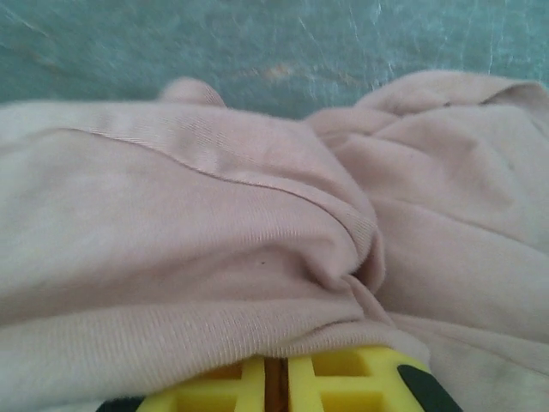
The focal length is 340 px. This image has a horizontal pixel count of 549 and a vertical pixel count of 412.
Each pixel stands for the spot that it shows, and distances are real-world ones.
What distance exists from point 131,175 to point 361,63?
7.06 inches

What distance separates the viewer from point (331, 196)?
0.290 ft

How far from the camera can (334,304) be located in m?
0.077

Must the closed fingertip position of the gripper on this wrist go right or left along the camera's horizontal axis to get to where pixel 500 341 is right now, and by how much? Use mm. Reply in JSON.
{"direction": "right", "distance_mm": 77}

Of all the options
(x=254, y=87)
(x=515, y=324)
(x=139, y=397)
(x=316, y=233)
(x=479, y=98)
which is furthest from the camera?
(x=254, y=87)

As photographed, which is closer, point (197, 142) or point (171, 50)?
point (197, 142)

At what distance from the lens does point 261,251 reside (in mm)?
78

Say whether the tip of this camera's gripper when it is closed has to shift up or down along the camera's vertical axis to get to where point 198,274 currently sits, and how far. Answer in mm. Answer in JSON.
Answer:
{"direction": "up", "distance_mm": 20}

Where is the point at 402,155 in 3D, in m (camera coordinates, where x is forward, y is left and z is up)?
(0.148, -0.055, 0.021)

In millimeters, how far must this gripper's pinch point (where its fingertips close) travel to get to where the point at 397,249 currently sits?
60

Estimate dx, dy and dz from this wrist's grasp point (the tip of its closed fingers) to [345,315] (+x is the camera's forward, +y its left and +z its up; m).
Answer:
(-0.017, -0.015, 0.010)

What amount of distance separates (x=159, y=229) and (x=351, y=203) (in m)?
0.051

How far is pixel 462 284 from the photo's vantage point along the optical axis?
120 millimetres

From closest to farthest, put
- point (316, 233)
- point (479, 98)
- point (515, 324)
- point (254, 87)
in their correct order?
point (316, 233) → point (515, 324) → point (479, 98) → point (254, 87)

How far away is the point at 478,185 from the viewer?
0.444 feet

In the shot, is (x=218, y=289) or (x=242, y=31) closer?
(x=218, y=289)

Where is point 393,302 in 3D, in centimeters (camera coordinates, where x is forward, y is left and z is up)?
(12.6, -4.4, -3.7)

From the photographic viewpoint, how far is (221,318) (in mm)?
63

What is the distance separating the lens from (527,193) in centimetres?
13.5

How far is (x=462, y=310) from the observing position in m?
0.119

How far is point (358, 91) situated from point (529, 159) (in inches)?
3.91

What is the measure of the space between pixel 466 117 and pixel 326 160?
95mm

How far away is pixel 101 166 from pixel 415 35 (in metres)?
0.214

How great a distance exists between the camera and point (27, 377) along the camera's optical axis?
0.174ft

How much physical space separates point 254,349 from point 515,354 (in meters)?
0.102

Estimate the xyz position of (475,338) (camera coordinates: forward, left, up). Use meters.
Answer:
(0.116, -0.069, -0.047)

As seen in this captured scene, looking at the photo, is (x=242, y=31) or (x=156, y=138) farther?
(x=242, y=31)
